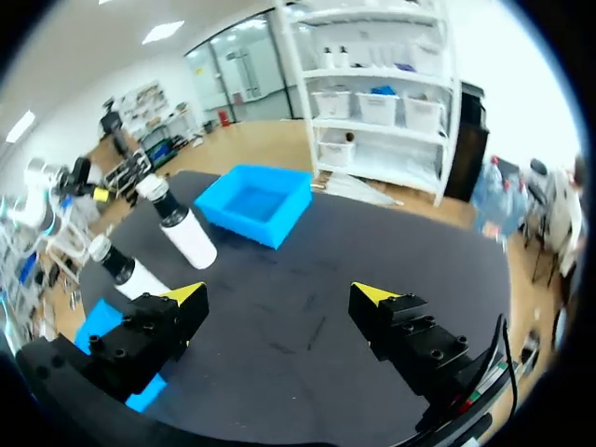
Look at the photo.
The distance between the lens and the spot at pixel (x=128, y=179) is 252 cm.
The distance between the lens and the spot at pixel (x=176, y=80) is 327 cm.
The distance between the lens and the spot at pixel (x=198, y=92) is 388 cm.
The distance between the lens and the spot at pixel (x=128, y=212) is 221 cm.
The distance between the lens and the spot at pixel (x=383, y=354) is 6 cm.
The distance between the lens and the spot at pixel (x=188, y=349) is 25 cm.
